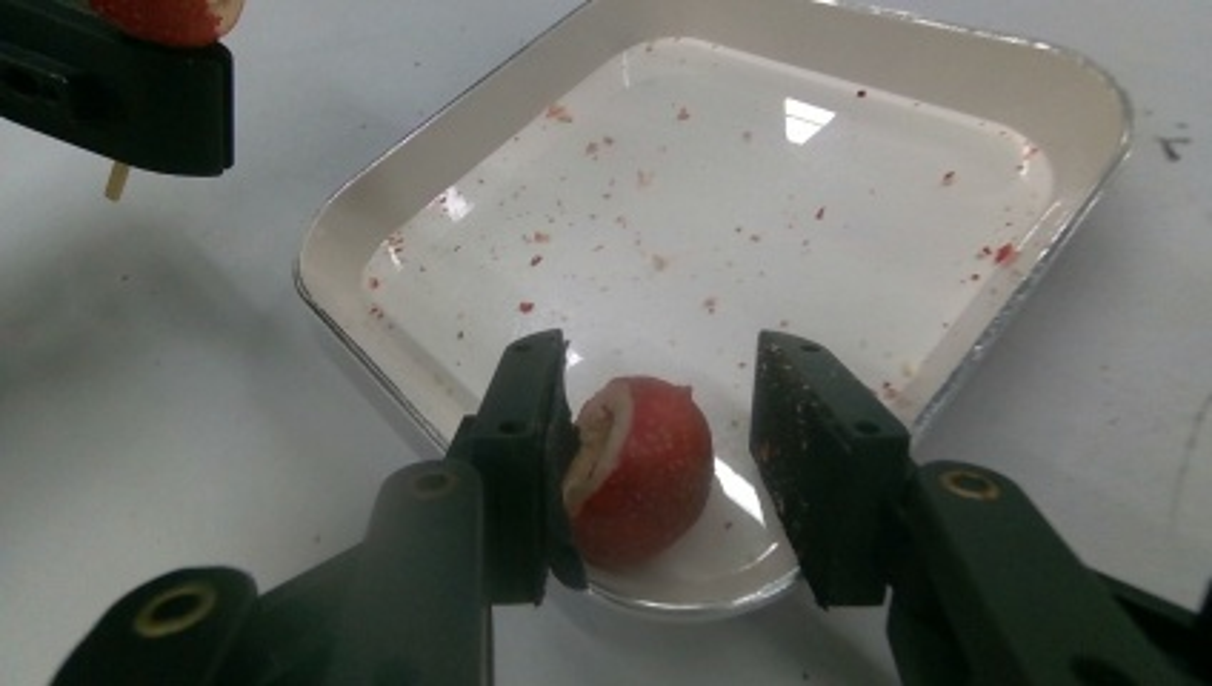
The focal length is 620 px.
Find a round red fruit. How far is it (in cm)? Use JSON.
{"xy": [638, 481], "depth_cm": 8.1}
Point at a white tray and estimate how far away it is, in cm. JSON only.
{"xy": [724, 170], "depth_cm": 15.9}
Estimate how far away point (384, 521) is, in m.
0.060
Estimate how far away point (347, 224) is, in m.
0.169
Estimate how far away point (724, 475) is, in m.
0.114
